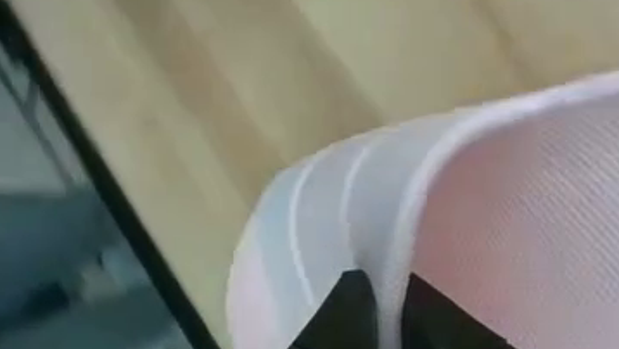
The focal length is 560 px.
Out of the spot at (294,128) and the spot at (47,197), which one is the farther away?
The spot at (47,197)

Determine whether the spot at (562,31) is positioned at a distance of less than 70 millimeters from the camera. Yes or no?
No

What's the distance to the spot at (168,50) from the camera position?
223 millimeters

